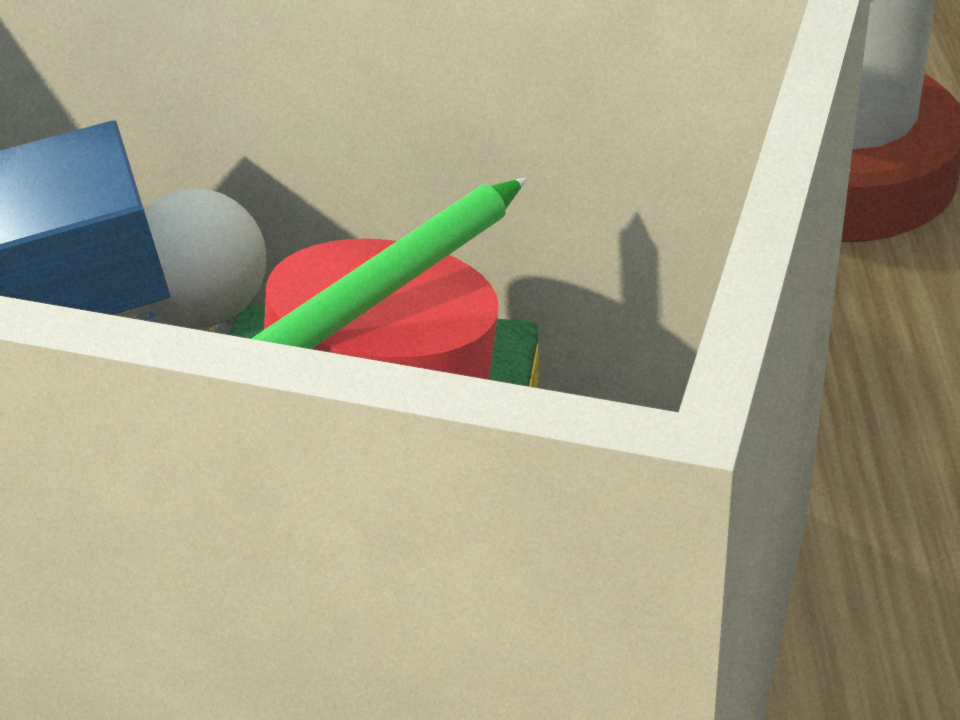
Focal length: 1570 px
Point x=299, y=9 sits 455 millimeters from the camera.
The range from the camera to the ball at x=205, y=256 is 464 millimeters.
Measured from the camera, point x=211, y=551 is 317 millimeters away.
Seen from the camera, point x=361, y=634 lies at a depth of 320 millimeters.
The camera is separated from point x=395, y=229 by 500 millimeters.
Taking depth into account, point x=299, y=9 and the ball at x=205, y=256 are 77 millimeters apart.
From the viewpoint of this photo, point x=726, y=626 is 295 millimeters away.
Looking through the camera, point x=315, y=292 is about 408 millimeters away.
